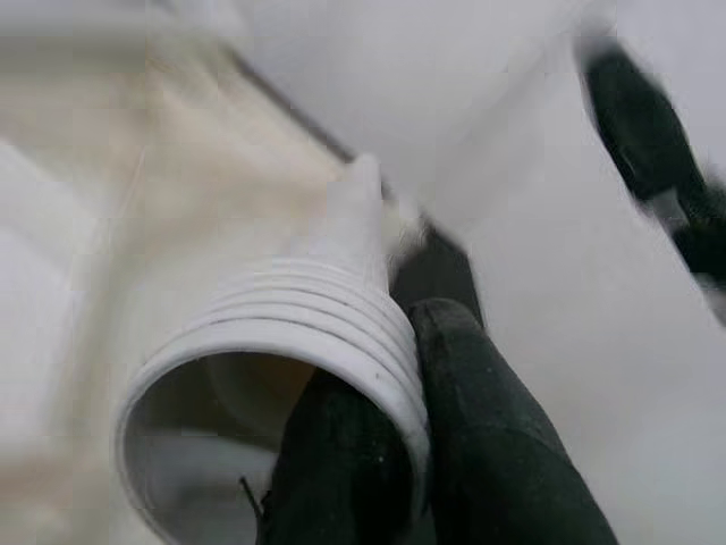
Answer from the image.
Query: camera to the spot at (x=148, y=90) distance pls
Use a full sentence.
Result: The spot at (x=148, y=90) lies at roughly 307 millimetres from the camera.
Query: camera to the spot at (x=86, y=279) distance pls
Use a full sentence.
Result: The spot at (x=86, y=279) lies at roughly 187 millimetres from the camera.
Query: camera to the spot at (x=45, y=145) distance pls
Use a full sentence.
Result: The spot at (x=45, y=145) lies at roughly 218 millimetres from the camera.
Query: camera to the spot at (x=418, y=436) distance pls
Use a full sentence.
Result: The spot at (x=418, y=436) lies at roughly 61 millimetres from the camera.
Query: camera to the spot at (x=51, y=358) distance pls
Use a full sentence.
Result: The spot at (x=51, y=358) lies at roughly 158 millimetres from the camera.
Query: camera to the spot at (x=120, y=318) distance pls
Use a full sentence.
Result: The spot at (x=120, y=318) lies at roughly 182 millimetres from the camera.
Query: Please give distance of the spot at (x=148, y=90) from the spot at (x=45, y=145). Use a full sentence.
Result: In the real scene, the spot at (x=148, y=90) and the spot at (x=45, y=145) are separated by 109 millimetres, point to point.
